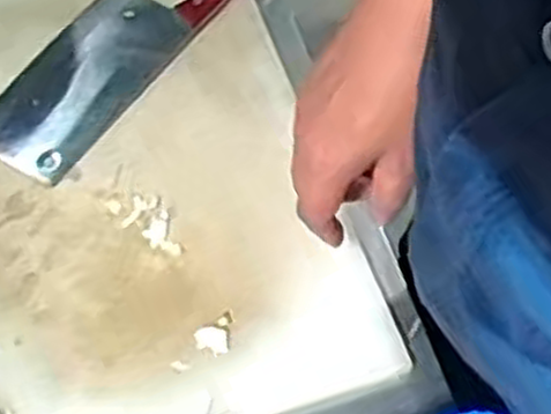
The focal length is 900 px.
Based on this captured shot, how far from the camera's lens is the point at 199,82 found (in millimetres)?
716

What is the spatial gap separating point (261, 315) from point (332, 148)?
0.164 metres

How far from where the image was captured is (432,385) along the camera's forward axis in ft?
1.965

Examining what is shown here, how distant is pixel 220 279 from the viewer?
24.41 inches

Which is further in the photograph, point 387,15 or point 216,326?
point 216,326

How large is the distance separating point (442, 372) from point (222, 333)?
148 millimetres

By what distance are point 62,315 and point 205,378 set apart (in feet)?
0.356

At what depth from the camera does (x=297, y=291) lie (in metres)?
0.617

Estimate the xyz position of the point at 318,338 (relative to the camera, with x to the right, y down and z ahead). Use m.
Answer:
(0.028, 0.087, 0.601)

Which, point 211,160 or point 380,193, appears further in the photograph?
point 211,160

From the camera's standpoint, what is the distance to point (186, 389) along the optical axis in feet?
1.897

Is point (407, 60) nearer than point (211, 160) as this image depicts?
Yes

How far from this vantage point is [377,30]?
18.49 inches

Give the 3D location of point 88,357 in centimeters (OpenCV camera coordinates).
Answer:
(-12.3, 9.9, 59.1)

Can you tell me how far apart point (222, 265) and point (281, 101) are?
152mm

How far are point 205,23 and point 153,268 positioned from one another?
0.742ft

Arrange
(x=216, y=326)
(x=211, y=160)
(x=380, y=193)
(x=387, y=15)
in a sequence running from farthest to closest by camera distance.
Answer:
(x=211, y=160)
(x=216, y=326)
(x=380, y=193)
(x=387, y=15)

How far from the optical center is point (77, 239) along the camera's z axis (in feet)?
2.097

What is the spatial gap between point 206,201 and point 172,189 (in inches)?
1.06

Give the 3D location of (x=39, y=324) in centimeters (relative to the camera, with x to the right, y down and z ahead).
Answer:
(-16.0, 7.9, 60.5)

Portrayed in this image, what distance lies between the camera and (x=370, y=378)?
23.46 inches

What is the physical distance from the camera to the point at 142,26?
0.736m

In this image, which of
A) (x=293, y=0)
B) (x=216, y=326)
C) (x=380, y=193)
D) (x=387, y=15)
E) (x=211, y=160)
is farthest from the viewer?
(x=293, y=0)
